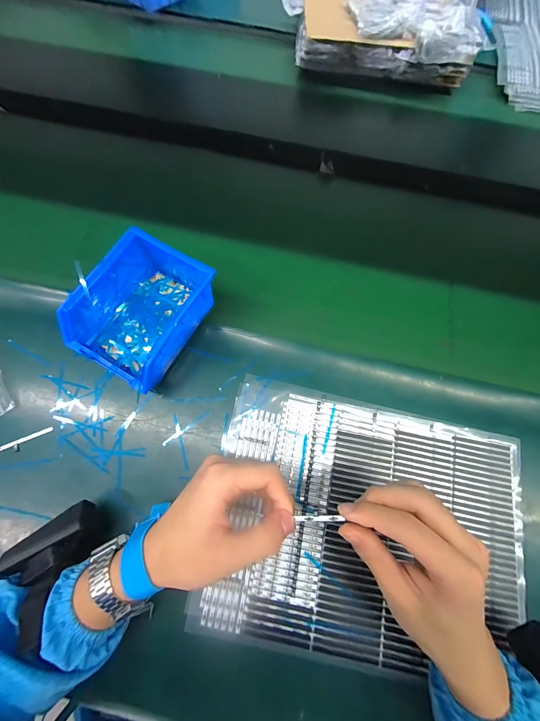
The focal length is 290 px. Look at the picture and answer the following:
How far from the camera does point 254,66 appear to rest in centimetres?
59.7

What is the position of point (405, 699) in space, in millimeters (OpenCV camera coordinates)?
(120, 299, 273)

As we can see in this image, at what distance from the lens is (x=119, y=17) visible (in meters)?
0.590

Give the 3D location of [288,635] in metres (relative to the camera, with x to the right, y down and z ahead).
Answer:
(0.016, 0.248, 0.274)

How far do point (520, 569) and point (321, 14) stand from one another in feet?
2.798

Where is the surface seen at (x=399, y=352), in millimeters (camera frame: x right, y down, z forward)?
(165, -12, 375)

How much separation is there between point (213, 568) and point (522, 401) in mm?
364

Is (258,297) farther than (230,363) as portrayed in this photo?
Yes

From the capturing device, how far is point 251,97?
579 mm

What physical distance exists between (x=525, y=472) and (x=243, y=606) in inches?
12.51

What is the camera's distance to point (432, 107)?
55.3cm

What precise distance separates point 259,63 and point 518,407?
797 millimetres

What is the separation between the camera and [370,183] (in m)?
0.503

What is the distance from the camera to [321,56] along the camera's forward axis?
49.2cm

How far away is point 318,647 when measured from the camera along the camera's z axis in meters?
0.274

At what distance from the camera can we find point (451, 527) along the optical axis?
0.682 feet

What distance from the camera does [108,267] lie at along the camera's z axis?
288 millimetres

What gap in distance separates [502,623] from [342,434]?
0.215 meters

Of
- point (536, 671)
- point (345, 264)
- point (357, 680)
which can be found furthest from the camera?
point (345, 264)

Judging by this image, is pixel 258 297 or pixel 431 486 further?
pixel 258 297

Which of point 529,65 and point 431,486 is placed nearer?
point 431,486

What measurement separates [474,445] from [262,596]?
0.873 ft

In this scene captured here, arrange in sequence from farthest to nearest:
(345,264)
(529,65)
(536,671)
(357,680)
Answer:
1. (529,65)
2. (345,264)
3. (357,680)
4. (536,671)
